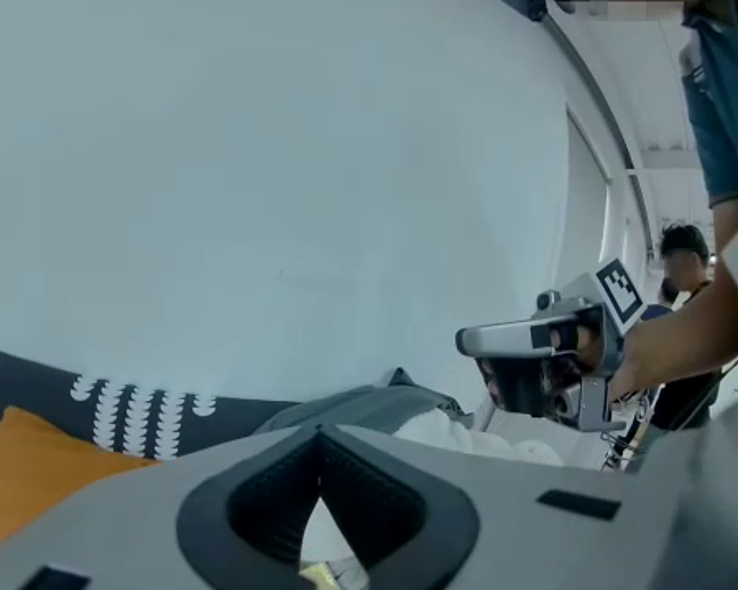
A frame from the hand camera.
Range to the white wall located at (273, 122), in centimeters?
42.5 cm
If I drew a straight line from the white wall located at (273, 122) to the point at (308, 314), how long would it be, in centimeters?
41.9 cm
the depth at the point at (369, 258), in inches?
22.8 in
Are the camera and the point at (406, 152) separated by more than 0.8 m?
no
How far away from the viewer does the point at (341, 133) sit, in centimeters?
50.0 cm
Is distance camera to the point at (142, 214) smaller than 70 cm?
yes
